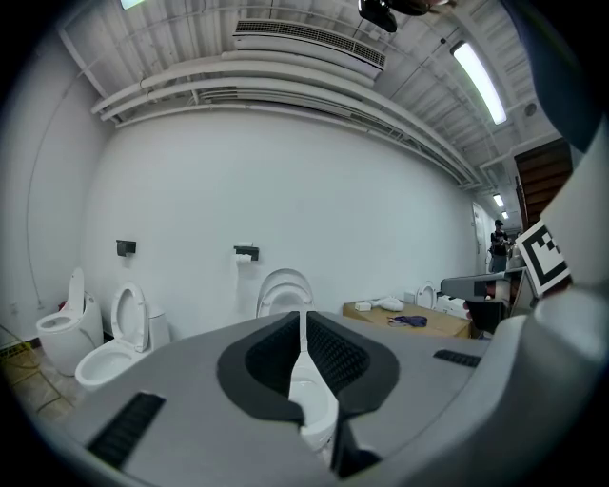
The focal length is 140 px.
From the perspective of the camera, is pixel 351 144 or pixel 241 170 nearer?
pixel 241 170

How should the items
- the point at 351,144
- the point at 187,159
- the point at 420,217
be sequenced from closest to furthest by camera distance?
1. the point at 187,159
2. the point at 351,144
3. the point at 420,217

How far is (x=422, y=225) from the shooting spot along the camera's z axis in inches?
59.88

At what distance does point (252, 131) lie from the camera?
109.0 cm

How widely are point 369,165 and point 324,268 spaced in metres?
1.202

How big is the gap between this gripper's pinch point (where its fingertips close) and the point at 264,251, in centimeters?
99.1

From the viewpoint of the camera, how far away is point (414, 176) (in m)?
1.566

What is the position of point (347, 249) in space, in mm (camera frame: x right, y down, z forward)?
(378, 50, 1220)

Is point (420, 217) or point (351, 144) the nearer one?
point (351, 144)

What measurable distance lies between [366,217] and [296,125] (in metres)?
1.160

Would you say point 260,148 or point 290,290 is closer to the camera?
point 290,290

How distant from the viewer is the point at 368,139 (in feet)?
4.631

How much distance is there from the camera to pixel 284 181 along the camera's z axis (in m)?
1.129

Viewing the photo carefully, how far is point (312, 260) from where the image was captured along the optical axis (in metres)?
1.137

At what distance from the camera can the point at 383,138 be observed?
4.841ft

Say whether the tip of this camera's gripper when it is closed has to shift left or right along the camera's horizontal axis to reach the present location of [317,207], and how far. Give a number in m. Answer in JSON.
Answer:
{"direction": "right", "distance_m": 0.101}

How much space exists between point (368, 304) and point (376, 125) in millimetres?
1928

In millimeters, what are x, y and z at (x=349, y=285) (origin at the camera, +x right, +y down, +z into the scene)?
(397, 367, 1201)

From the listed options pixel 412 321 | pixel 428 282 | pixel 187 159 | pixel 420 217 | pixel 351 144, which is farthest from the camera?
pixel 420 217

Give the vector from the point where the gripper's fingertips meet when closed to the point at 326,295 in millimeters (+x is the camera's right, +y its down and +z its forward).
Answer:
(178, 373, 1034)

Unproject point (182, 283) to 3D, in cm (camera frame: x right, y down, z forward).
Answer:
(-92.2, 30.3, 87.6)

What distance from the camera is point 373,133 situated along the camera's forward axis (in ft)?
4.256

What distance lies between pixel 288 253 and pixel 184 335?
110.1 cm

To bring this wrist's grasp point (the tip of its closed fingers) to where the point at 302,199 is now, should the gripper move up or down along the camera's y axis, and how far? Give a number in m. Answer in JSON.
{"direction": "up", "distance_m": 0.423}

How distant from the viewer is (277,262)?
3.507ft

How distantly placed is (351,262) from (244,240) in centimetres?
90.4

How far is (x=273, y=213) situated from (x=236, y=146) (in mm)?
706
